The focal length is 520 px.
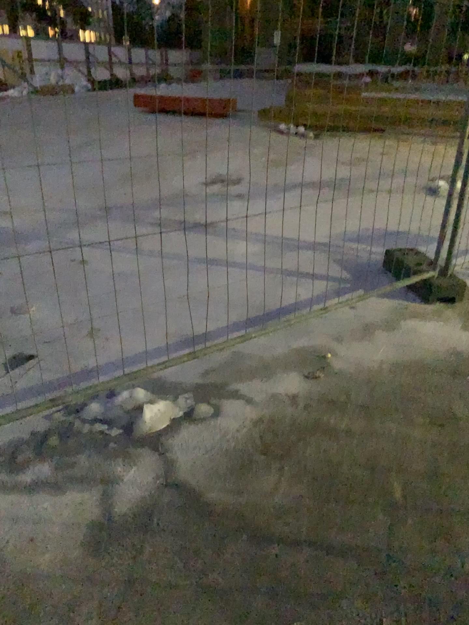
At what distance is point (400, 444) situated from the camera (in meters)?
2.01

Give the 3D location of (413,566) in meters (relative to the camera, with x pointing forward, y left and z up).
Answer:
(1.54, -0.53, -0.78)

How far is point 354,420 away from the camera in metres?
2.14

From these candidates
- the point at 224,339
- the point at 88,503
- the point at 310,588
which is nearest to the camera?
the point at 310,588

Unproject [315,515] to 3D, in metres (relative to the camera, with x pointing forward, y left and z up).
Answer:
(1.70, -0.27, -0.69)

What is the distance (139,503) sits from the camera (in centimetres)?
174

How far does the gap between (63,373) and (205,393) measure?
0.66m

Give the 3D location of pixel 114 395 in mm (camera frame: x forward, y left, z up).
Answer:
(2258, 516, -391)

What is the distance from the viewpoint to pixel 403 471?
1.88 metres

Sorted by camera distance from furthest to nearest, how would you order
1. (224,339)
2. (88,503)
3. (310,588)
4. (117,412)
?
(224,339)
(117,412)
(88,503)
(310,588)

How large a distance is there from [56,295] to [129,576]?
4.36ft

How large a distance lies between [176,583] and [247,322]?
157cm

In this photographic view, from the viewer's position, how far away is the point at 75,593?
1.45 m

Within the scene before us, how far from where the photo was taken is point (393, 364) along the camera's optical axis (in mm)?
2531

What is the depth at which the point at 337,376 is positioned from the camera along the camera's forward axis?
7.96 ft

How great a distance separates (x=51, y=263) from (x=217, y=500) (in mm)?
1380

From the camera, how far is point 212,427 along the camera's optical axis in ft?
6.84

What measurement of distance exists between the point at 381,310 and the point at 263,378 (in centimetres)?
100

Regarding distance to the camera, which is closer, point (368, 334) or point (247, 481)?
point (247, 481)

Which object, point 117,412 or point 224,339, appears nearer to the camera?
point 117,412

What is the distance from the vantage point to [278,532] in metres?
1.64

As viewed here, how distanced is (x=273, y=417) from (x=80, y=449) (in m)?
0.77
